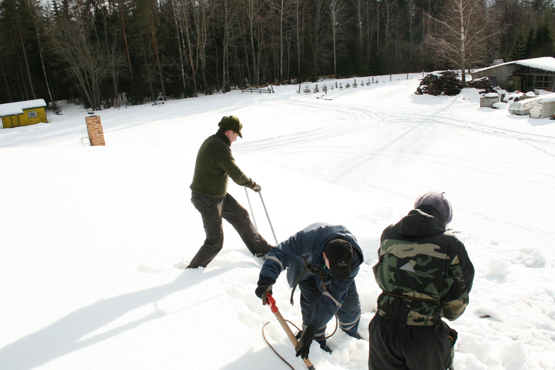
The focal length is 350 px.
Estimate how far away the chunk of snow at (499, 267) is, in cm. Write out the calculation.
Endpoints: (487, 266), (508, 266)
True span: about 24.5 cm
Span in the image = 508 - 487 = 21 px
Distance from the camera = focal length * true span / span in the image = 350 * 24.5 / 21 = 408.3 cm
